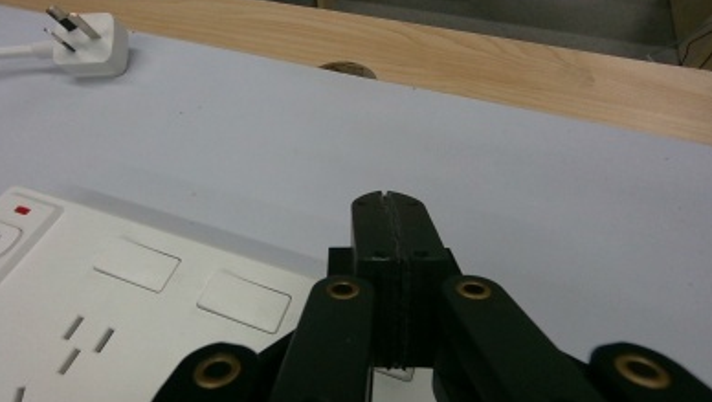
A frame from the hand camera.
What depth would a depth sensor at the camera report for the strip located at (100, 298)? 13.3 cm, roughly.
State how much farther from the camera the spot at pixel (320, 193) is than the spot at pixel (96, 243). Approximately 4.2 cm.
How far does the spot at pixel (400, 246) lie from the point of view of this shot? Roughly 8.5 cm.
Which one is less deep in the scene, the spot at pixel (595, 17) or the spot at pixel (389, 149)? The spot at pixel (389, 149) sits closer.
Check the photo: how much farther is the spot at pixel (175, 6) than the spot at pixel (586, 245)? Something like 16.0 cm.
